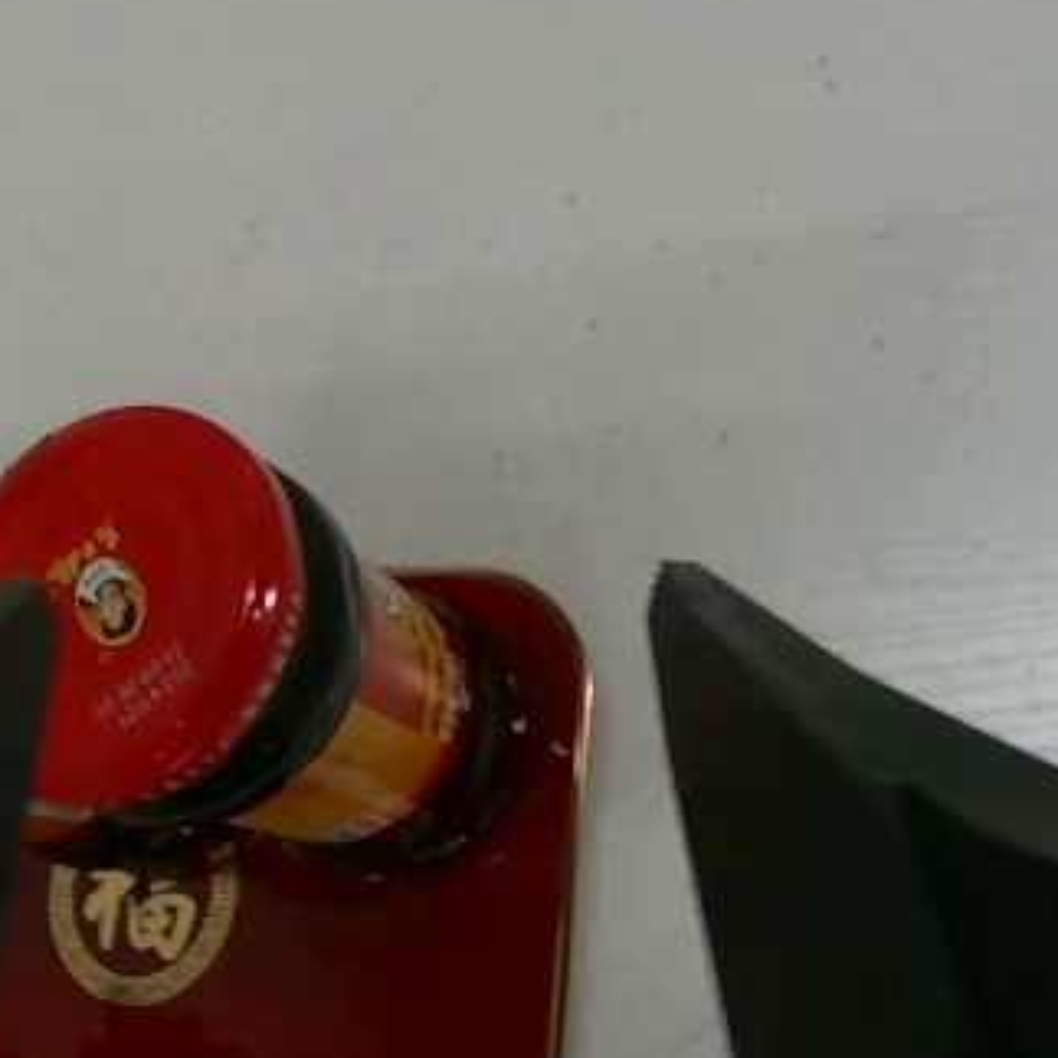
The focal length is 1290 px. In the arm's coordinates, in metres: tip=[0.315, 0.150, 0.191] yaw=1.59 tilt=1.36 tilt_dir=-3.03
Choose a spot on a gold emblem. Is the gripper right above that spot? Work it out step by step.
Gold emblem: pixel (142, 931)
Where the gripper would land: (674, 835)
Offset right in the image ≈ -0.136 m
Offset up in the image ≈ -0.014 m
Image right, in the arm's axes = (cos(yaw), sin(yaw)) = (cos(1.59), sin(1.59)) = (-0.019, 1.000)
Image up, in the arm's axes = (-sin(yaw), cos(yaw)) = (-1.000, -0.019)
Move = offset right × image right + offset up × image up = -0.136 × (-0.019, 1.000) + (-0.014) × (-1.000, -0.019) = (0.017, -0.136) m
Target = tip + move = (0.315, 0.150) + (0.017, -0.136) = (0.332, 0.014) m
Distance to move = √(0.017² + (-0.136)²) = 0.137 m
Lined up (within 0.02 m)? 0.137 ≥ 0.02, so no
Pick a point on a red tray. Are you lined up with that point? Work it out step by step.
Red tray: pixel (296, 1030)
Where the gripper would land: (674, 835)
Offset right in the image ≈ -0.093 m
Offset up in the image ≈ -0.038 m
Image right, in the arm's axes = (cos(yaw), sin(yaw)) = (cos(1.59), sin(1.59)) = (-0.019, 1.000)
Image up, in the arm's axes = (-sin(yaw), cos(yaw)) = (-1.000, -0.019)
Move = offset right × image right + offset up × image up = -0.093 × (-0.019, 1.000) + (-0.038) × (-1.000, -0.019) = (0.040, -0.092) m
Target = tip + move = (0.315, 0.150) + (0.040, -0.092) = (0.355, 0.058) m
Distance to move = √(0.040² + (-0.092)²) = 0.100 m
Lined up (within 0.02 m)? 0.100 ≥ 0.02, so no
